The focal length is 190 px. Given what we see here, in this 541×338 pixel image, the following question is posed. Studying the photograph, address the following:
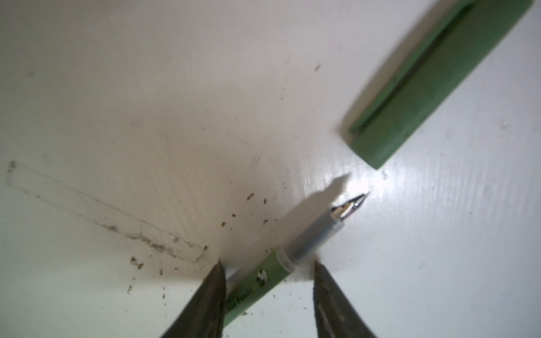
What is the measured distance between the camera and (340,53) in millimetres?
63

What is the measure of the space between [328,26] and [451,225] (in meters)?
0.10

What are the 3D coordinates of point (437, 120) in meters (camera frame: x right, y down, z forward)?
(0.063, -0.017, 0.070)

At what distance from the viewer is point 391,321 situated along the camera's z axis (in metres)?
0.11

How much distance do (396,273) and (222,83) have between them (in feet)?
0.39

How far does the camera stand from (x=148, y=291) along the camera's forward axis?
0.10 meters

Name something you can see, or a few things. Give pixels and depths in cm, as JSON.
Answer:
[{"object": "green pen", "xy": [263, 275], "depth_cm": 8.6}, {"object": "green cap", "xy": [433, 87], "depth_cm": 5.7}]

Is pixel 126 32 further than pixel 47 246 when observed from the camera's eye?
No

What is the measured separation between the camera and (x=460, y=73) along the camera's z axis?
0.06 metres

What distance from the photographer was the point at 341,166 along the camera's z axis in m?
0.08

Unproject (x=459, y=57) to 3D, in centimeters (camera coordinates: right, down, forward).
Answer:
(5.6, -3.0, 5.5)

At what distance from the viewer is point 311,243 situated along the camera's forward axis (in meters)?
0.08

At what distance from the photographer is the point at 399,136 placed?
2.45 inches

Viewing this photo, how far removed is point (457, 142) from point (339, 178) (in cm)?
4.6

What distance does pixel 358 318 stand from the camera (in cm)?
6.3

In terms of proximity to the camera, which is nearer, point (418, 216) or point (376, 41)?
point (376, 41)

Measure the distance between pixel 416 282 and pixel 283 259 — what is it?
0.249 ft
